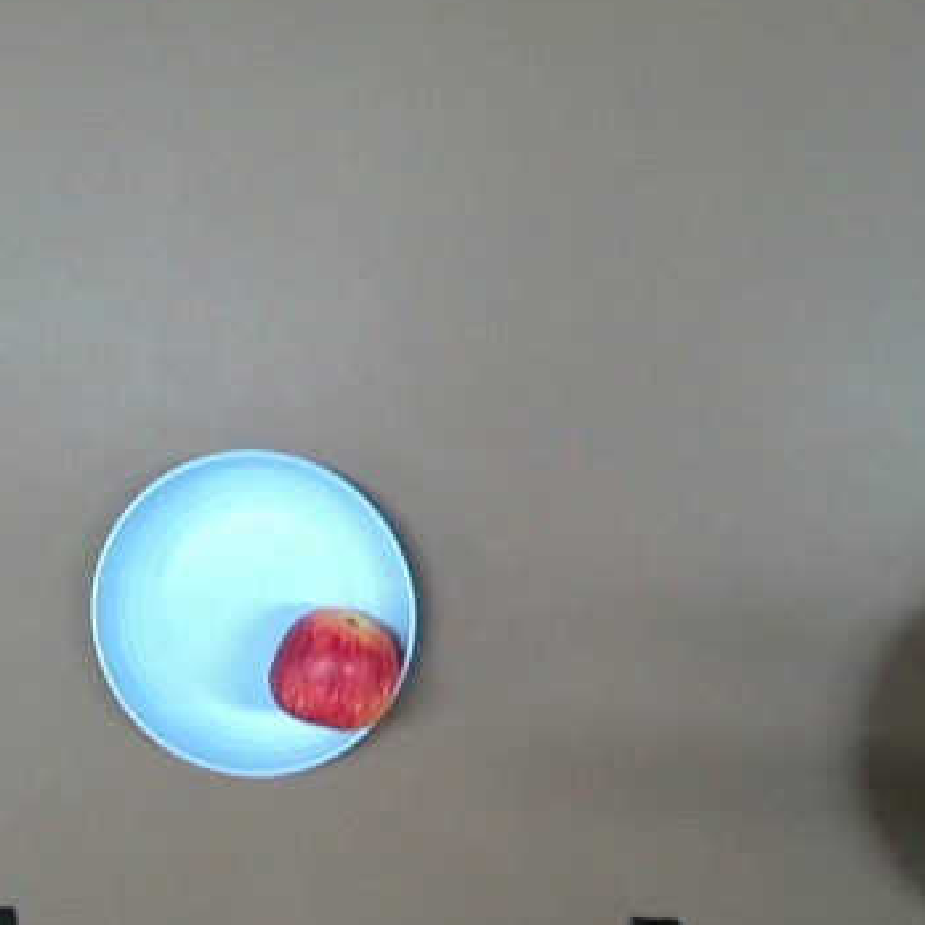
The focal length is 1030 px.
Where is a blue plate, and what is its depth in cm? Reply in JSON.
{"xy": [248, 538], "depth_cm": 63.8}
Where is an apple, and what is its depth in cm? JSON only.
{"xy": [336, 671], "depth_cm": 58.2}
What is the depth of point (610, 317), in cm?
61.6
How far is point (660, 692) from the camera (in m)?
0.642
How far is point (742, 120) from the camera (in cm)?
59.7
